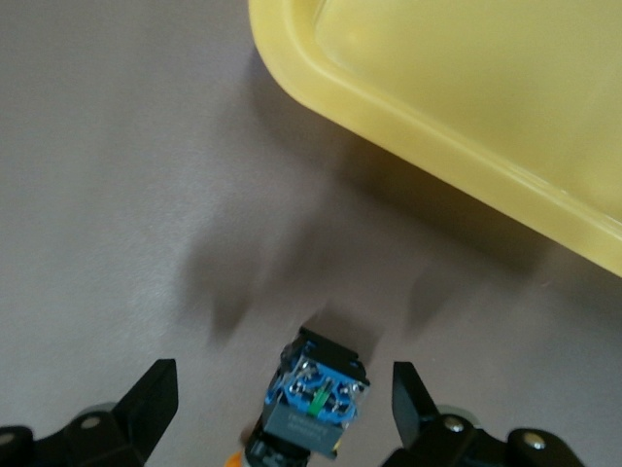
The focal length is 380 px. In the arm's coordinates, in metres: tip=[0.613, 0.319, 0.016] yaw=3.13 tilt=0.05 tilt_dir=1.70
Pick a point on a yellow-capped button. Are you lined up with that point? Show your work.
Yellow-capped button: at (313, 408)
Where the gripper would land: (288, 372)
Error right in the picture ≈ 0.011 m
Error up in the picture ≈ -0.010 m
Picture right, in the arm's axes = (cos(yaw), sin(yaw)) = (cos(3.13), sin(3.13)) = (-1.000, 0.012)
Picture up, in the arm's axes = (-sin(yaw), cos(yaw)) = (-0.012, -1.000)
Move = error right × picture right + error up × picture up = 0.011 × (-1.000, 0.012) + (-0.010) × (-0.012, -1.000) = (-0.011, 0.010) m
New position = tip + move = (0.613, 0.319) + (-0.011, 0.010) = (0.602, 0.329) m
Length of the move = √((-0.011)² + 0.010²) = 0.015 m
Lined up (within 0.02 m)? 0.015 < 0.02, so yes
